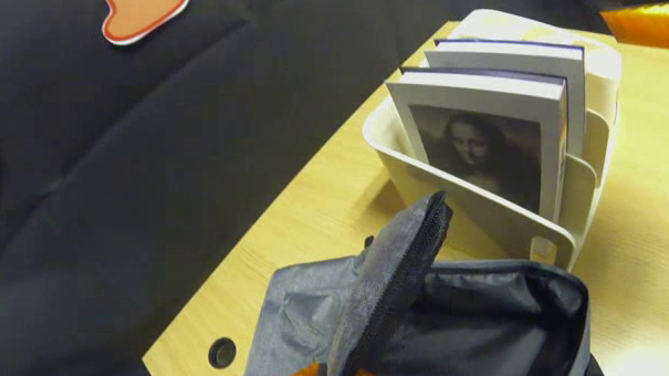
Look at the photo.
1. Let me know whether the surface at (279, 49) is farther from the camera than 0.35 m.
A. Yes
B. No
A
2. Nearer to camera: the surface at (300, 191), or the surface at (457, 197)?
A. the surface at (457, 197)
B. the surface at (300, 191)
A
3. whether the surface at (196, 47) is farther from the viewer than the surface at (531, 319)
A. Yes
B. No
A
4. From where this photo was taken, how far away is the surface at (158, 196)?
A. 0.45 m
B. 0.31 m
A
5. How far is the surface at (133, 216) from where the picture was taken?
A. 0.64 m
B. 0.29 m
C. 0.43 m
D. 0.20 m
C
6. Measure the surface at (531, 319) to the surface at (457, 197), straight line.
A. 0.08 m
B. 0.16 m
B
